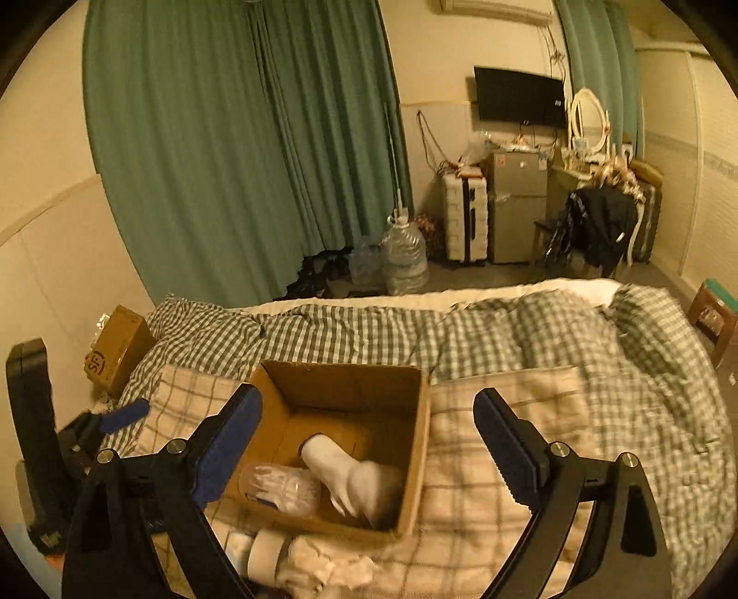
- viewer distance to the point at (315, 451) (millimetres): 293
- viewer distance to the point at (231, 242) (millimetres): 1157
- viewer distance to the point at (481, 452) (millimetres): 296
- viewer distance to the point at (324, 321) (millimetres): 529
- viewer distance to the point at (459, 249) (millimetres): 1717
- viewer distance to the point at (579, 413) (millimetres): 254
